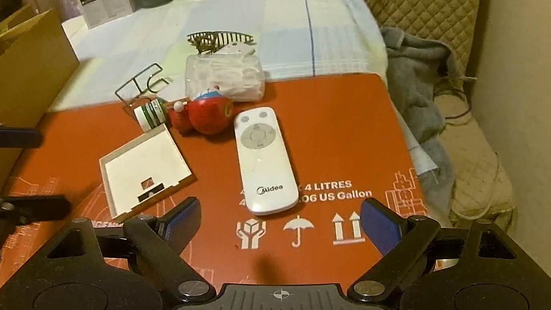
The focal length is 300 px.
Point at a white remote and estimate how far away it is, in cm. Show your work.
Pixel: (264, 160)
Opposite edges: (239, 168), (288, 154)
Apparent span = √((288 − 239)² + (168 − 154)²) = 51 px
Actual span ≈ 4.2 cm
Depth = focal length × actual span / apparent span = 300 × 4.2 / 51 = 24.7 cm
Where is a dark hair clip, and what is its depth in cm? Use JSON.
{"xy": [218, 40], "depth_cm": 40.7}
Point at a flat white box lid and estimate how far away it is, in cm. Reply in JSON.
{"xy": [146, 172], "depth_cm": 27.3}
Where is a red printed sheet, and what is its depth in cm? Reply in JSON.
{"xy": [322, 109], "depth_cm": 30.6}
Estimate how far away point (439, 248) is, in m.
0.08
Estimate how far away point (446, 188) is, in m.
0.52
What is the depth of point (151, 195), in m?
0.25
